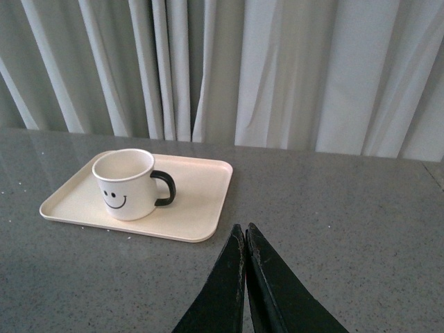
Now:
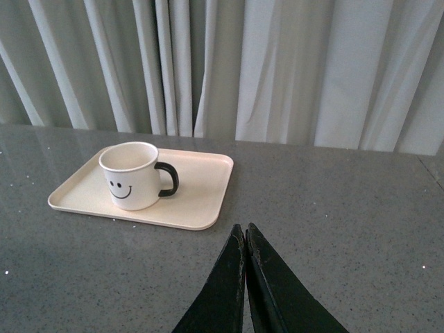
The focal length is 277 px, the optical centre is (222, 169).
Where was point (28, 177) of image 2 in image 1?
[20, 184]
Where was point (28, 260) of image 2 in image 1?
[17, 275]
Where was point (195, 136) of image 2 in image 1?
[194, 141]
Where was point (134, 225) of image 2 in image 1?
[129, 237]
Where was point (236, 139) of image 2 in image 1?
[236, 144]
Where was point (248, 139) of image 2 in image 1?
[247, 144]
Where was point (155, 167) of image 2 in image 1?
[151, 176]
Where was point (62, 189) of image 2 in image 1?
[54, 197]
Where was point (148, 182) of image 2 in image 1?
[144, 191]
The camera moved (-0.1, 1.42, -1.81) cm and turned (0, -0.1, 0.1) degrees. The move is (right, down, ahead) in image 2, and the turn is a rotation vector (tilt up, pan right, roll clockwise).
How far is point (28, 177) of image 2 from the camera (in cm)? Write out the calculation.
In image 1: (20, 184)
Lens distortion: small
With the camera's turn undone = (20, 184) rotated by (0, 0.1, -0.1) degrees = (21, 184)
Parallax in x = 21 - 28 = -7 px, too small to triangulate
Estimated depth ~ 56.9 cm
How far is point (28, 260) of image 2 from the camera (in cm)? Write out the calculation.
In image 1: (17, 275)
Lens distortion: small
With the camera's turn undone = (17, 275) rotated by (0, 0.1, -0.1) degrees = (18, 275)
Parallax in y = 275 - 260 = 15 px
Pixels from centre = 275 - 169 = 106 px
Depth = (focal length * move down - pixels from centre * move ahead) / parallax = (277 * 1.42 - 106 * (-1.81)) / 15 = (393.34 - (-191.86)) / 15 = 585.2 / 15 = 39.0 cm
